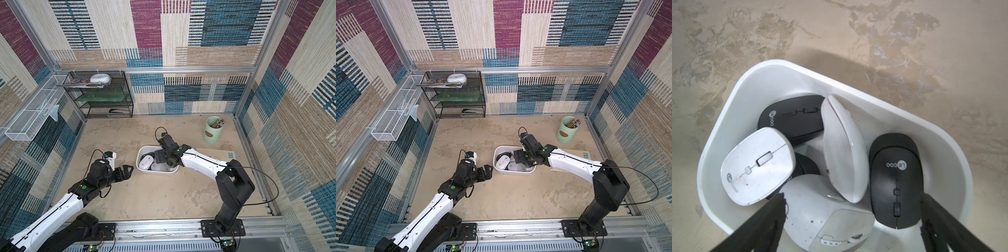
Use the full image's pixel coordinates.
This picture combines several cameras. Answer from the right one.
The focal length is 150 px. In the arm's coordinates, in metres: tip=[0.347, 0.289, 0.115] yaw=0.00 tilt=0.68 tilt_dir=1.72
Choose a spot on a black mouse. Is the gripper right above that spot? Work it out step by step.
Black mouse: at (896, 180)
Going straight down, the gripper lands at: (858, 187)
Offset right in the picture ≈ 0.039 m
Offset up in the picture ≈ 0.004 m
Picture right, in the arm's axes = (cos(yaw), sin(yaw)) = (cos(0.00), sin(0.00)) = (1.000, 0.000)
Picture up, in the arm's axes = (-sin(yaw), cos(yaw)) = (0.000, 1.000)
Move = offset right × picture right + offset up × picture up = 0.039 × (1.000, 0.000) + 0.004 × (0.000, 1.000) = (0.039, 0.004) m
New position = tip + move = (0.347, 0.289) + (0.039, 0.004) = (0.386, 0.293) m
Distance to move = √(0.039² + 0.004²) = 0.039 m
Lined up (within 0.02 m)? 0.039 ≥ 0.02, so no
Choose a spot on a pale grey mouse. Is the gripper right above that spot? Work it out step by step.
Pale grey mouse: at (826, 216)
Going straight down, the gripper lands at: (858, 187)
Offset right in the picture ≈ -0.031 m
Offset up in the picture ≈ -0.026 m
Picture right, in the arm's axes = (cos(yaw), sin(yaw)) = (cos(0.00), sin(0.00)) = (1.000, 0.000)
Picture up, in the arm's axes = (-sin(yaw), cos(yaw)) = (0.000, 1.000)
Move = offset right × picture right + offset up × picture up = -0.031 × (1.000, 0.000) + (-0.026) × (0.000, 1.000) = (-0.031, -0.026) m
New position = tip + move = (0.347, 0.289) + (-0.031, -0.026) = (0.316, 0.263) m
Distance to move = √((-0.031)² + (-0.026)²) = 0.040 m
Lined up (within 0.02 m)? 0.040 ≥ 0.02, so no
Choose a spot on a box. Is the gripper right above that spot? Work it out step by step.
Box: at (719, 126)
Going straight down, the gripper lands at: (858, 187)
Offset right in the picture ≈ -0.158 m
Offset up in the picture ≈ 0.057 m
Picture right, in the arm's axes = (cos(yaw), sin(yaw)) = (cos(0.00), sin(0.00)) = (1.000, 0.000)
Picture up, in the arm's axes = (-sin(yaw), cos(yaw)) = (0.000, 1.000)
Move = offset right × picture right + offset up × picture up = -0.158 × (1.000, 0.000) + 0.057 × (0.000, 1.000) = (-0.158, 0.057) m
New position = tip + move = (0.347, 0.289) + (-0.158, 0.057) = (0.189, 0.346) m
Distance to move = √((-0.158)² + 0.057²) = 0.168 m
Lined up (within 0.02 m)? 0.168 ≥ 0.02, so no
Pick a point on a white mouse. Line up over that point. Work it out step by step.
White mouse: at (758, 169)
Going straight down, the gripper lands at: (858, 187)
Offset right in the picture ≈ -0.103 m
Offset up in the picture ≈ 0.014 m
Picture right, in the arm's axes = (cos(yaw), sin(yaw)) = (cos(0.00), sin(0.00)) = (1.000, 0.000)
Picture up, in the arm's axes = (-sin(yaw), cos(yaw)) = (0.000, 1.000)
Move = offset right × picture right + offset up × picture up = -0.103 × (1.000, 0.000) + 0.014 × (0.000, 1.000) = (-0.103, 0.014) m
New position = tip + move = (0.347, 0.289) + (-0.103, 0.014) = (0.244, 0.303) m
Distance to move = √((-0.103)² + 0.014²) = 0.104 m
Lined up already (within 0.02 m)? 0.104 ≥ 0.02, so no
